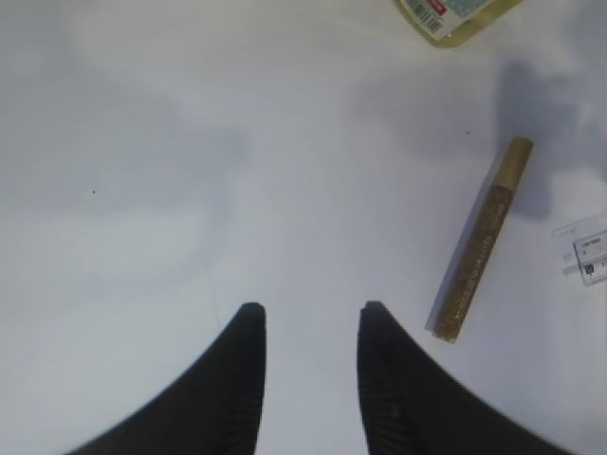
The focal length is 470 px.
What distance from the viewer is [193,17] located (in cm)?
26.8

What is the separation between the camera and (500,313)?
294 mm

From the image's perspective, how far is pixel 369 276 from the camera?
0.933 ft

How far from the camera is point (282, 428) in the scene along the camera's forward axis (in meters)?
0.283

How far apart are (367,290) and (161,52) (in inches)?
7.24

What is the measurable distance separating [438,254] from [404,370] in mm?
213

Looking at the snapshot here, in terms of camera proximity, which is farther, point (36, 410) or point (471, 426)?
point (36, 410)

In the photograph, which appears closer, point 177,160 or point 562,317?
point 177,160

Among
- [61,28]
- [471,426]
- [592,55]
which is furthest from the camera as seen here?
[592,55]

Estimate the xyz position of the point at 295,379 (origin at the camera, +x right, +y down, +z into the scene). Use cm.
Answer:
(-0.5, 10.1, 28.3)

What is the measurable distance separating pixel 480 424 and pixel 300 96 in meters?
0.231

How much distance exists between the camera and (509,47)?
0.285 metres

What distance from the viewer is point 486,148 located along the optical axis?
0.287m

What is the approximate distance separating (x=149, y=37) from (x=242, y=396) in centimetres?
23.7

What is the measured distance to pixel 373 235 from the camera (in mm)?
284

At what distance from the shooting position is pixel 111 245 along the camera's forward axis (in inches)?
10.61

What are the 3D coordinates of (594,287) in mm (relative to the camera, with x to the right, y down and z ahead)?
(184, 48, 298)

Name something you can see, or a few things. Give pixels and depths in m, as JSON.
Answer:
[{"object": "gold glue stick", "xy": [483, 242], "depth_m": 0.279}]
